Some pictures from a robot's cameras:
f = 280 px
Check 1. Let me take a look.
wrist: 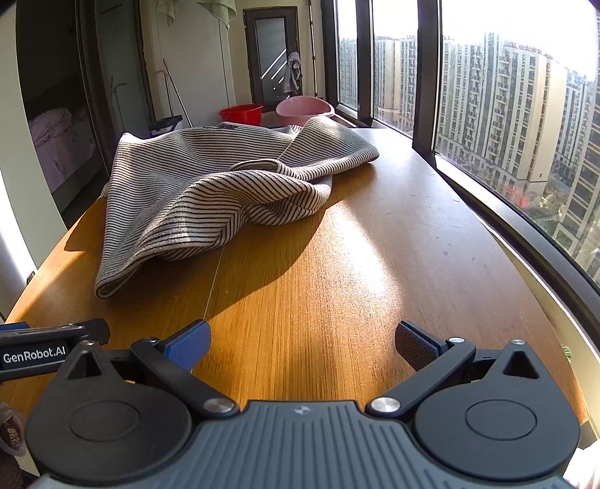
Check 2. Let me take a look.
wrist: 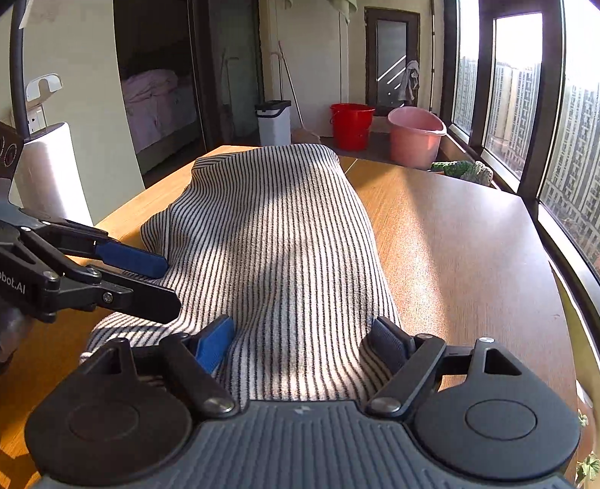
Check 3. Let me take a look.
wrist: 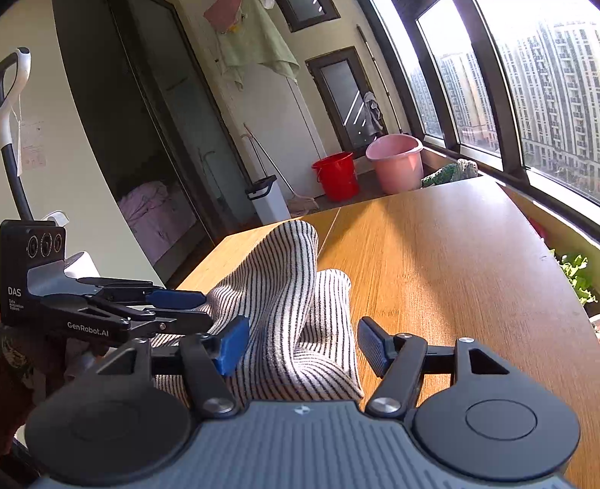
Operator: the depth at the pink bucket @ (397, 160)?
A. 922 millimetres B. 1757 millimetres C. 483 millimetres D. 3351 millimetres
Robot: B
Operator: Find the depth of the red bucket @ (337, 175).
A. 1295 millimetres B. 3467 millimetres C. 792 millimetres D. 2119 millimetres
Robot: D
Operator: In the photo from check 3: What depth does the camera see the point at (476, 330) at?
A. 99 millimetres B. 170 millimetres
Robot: B
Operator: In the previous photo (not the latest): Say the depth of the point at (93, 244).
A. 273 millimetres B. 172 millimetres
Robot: B
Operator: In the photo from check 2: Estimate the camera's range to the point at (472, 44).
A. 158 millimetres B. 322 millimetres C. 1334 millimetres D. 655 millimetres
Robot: C
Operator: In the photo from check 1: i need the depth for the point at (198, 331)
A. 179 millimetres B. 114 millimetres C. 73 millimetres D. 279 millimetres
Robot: B
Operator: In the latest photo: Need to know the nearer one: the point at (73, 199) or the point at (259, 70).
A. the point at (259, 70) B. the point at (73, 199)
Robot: B
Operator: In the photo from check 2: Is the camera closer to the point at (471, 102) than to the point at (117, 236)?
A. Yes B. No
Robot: B
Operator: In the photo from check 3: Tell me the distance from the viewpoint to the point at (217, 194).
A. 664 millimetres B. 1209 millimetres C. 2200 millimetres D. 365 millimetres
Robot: C
